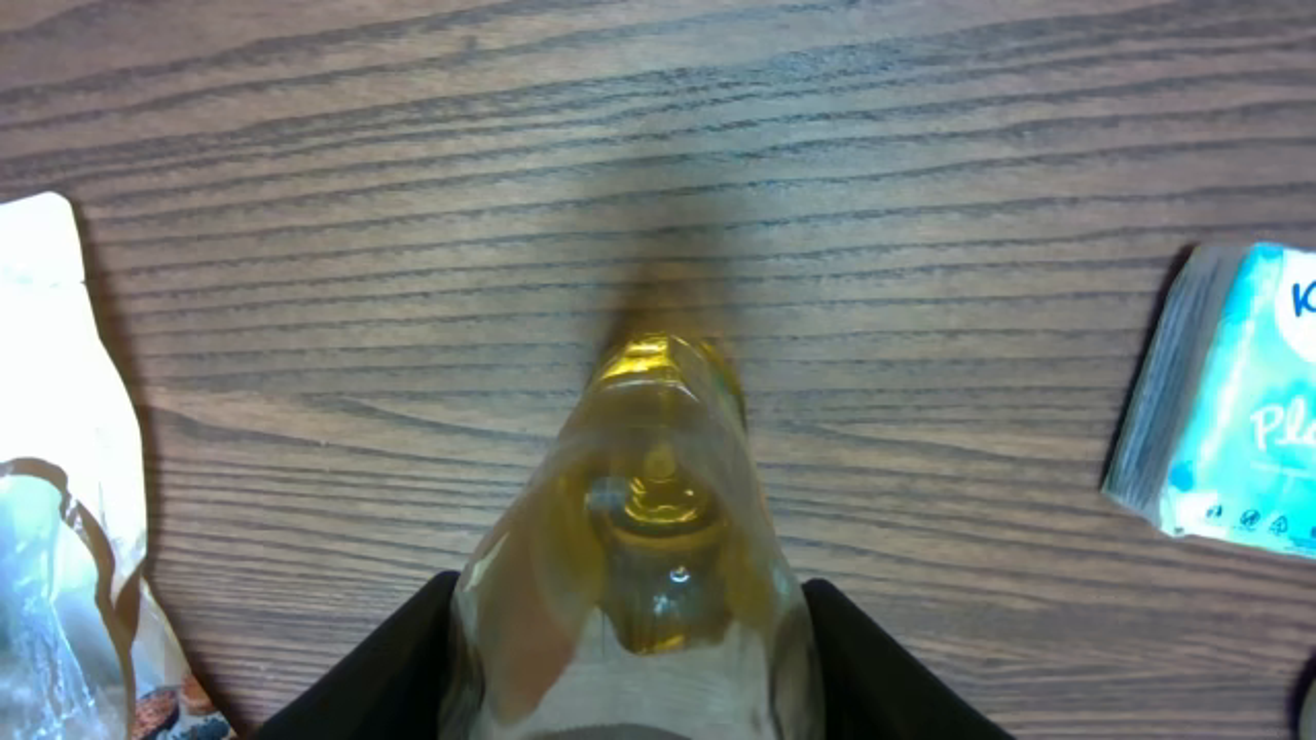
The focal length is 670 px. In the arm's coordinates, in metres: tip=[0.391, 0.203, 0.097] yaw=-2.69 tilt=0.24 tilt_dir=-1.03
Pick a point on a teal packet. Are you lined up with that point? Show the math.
Teal packet: at (1214, 461)
Going straight down, the gripper lands at: (661, 417)
Gap right in the picture ≈ 0.138 m
Gap up in the picture ≈ -0.002 m
Picture right, in the arm's axes = (cos(yaw), sin(yaw)) = (cos(-2.69), sin(-2.69)) = (-0.900, -0.436)
Picture up, in the arm's axes = (-sin(yaw), cos(yaw)) = (0.436, -0.900)
Move = gap right × picture right + gap up × picture up = 0.138 × (-0.900, -0.436) + (-0.002) × (0.436, -0.900) = (-0.125, -0.058) m
New position = tip + move = (0.391, 0.203) + (-0.125, -0.058) = (0.266, 0.145) m
Length of the move = √((-0.125)² + (-0.058)²) = 0.138 m
Lined up (within 0.02 m)? 0.138 ≥ 0.02, so no
